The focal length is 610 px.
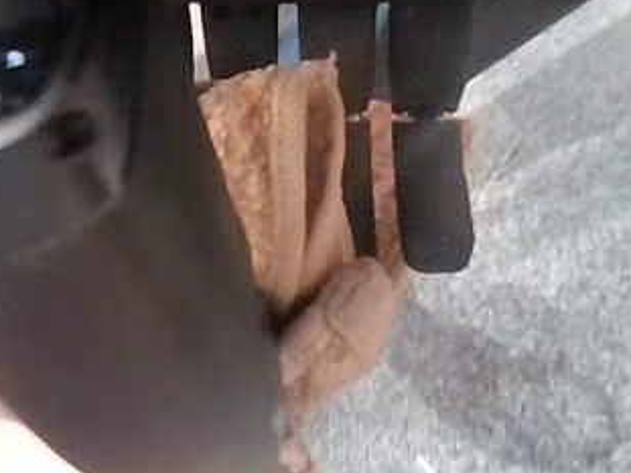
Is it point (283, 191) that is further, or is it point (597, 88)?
point (597, 88)

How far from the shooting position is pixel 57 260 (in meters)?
0.06

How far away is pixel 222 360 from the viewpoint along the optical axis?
7.4 centimetres

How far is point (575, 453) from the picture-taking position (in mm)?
407

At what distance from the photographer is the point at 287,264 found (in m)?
0.09

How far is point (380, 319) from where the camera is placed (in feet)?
0.34

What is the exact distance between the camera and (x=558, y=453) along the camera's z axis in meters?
0.41

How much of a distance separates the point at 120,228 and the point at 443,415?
0.45 m

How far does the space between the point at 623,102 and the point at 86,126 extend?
0.51 metres

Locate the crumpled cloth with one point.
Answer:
[299, 277]

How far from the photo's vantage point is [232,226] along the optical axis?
2.79 inches

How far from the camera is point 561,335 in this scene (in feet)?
1.46

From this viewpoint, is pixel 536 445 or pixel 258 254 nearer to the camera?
pixel 258 254

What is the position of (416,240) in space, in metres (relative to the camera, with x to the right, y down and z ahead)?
(0.019, 0.000, 0.116)

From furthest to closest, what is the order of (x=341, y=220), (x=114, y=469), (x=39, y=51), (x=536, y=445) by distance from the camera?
1. (x=536, y=445)
2. (x=341, y=220)
3. (x=114, y=469)
4. (x=39, y=51)

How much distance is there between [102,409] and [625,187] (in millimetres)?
463

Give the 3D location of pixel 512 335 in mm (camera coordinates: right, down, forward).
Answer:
(142, 70, 462)

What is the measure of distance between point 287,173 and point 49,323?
4.1 centimetres
